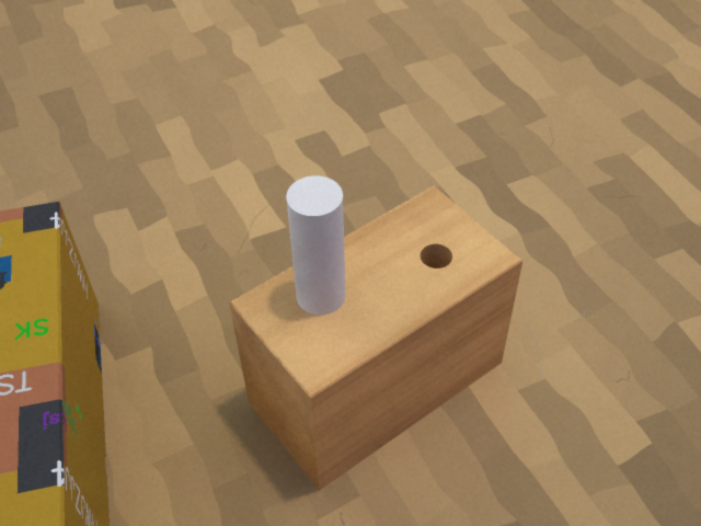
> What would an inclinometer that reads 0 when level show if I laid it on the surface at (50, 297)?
approx. 0 degrees
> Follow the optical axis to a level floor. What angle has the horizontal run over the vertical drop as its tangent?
approx. 40 degrees
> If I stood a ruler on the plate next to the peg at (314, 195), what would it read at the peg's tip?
approx. 0.04 metres
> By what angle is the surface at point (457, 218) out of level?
approx. 0 degrees
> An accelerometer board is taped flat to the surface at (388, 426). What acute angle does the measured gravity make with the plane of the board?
approx. 0 degrees
